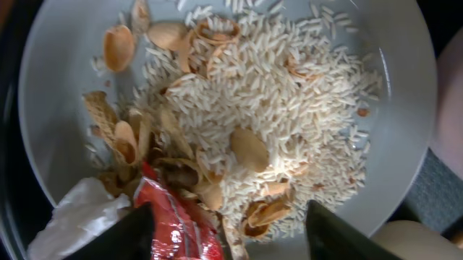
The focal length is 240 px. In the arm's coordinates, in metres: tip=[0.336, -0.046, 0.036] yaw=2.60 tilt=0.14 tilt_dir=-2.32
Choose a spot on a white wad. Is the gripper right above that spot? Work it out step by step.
White wad: pixel (80, 217)
Going straight down, the gripper lands at: (229, 189)
Offset right in the picture ≈ -0.064 m
Offset up in the picture ≈ -0.007 m
Picture right, in the arm's axes = (cos(yaw), sin(yaw)) = (cos(2.60), sin(2.60)) = (-0.857, 0.516)
Picture up, in the arm's axes = (-sin(yaw), cos(yaw)) = (-0.516, -0.857)
Move = offset right · picture right + offset up · picture up = -0.064 · (-0.857, 0.516) + (-0.007) · (-0.516, -0.857) = (0.058, -0.027) m
New position = tip + move = (0.336, -0.046) + (0.058, -0.027) = (0.394, -0.073) m
Distance to move = √(0.058² + (-0.027)²) = 0.064 m
Lined up (within 0.02 m)? 0.064 ≥ 0.02, so no
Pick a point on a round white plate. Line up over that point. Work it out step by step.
Round white plate: pixel (405, 108)
Going straight down, the gripper lands at: (229, 189)
Offset right in the picture ≈ 0.087 m
Offset up in the picture ≈ 0.037 m
Picture right, in the arm's axes = (cos(yaw), sin(yaw)) = (cos(2.60), sin(2.60)) = (-0.857, 0.516)
Picture up, in the arm's axes = (-sin(yaw), cos(yaw)) = (-0.516, -0.857)
Move = offset right · picture right + offset up · picture up = 0.087 · (-0.857, 0.516) + 0.037 · (-0.516, -0.857) = (-0.094, 0.013) m
New position = tip + move = (0.336, -0.046) + (-0.094, 0.013) = (0.242, -0.033) m
Distance to move = √((-0.094)² + 0.013²) = 0.095 m
Lined up to begin with (within 0.02 m)? 0.095 ≥ 0.02, so no
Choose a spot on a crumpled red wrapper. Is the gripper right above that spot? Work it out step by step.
Crumpled red wrapper: pixel (181, 231)
Going straight down, the gripper lands at: (229, 189)
Offset right in the picture ≈ -0.020 m
Offset up in the picture ≈ -0.008 m
Picture right, in the arm's axes = (cos(yaw), sin(yaw)) = (cos(2.60), sin(2.60)) = (-0.857, 0.516)
Picture up, in the arm's axes = (-sin(yaw), cos(yaw)) = (-0.516, -0.857)
Move = offset right · picture right + offset up · picture up = -0.020 · (-0.857, 0.516) + (-0.008) · (-0.516, -0.857) = (0.021, -0.003) m
New position = tip + move = (0.336, -0.046) + (0.021, -0.003) = (0.357, -0.049) m
Distance to move = √(0.021² + (-0.003)²) = 0.021 m
Lined up (within 0.02 m)? 0.021 ≥ 0.02, so no
